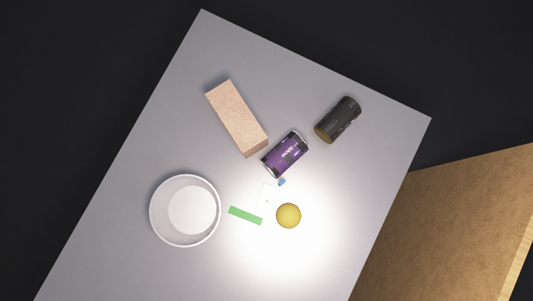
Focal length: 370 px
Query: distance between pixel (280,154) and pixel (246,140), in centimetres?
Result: 9.6 cm.
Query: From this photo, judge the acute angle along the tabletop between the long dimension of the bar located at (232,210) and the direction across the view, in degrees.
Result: 22°.
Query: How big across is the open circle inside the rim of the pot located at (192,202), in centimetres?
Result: 16.7 cm.
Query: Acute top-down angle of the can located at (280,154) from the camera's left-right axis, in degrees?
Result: 43°.
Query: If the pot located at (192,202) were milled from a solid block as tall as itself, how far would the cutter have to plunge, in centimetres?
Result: 8.0 cm.
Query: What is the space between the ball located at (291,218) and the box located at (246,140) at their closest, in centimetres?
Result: 15.3 cm.
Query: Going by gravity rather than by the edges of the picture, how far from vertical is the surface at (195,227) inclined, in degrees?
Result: 90°.
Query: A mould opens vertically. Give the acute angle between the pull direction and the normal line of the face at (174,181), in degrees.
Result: 80°.
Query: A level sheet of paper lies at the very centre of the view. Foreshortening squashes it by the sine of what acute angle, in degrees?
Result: 81°.
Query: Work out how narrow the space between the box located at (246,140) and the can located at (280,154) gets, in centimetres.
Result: 1.9 cm.
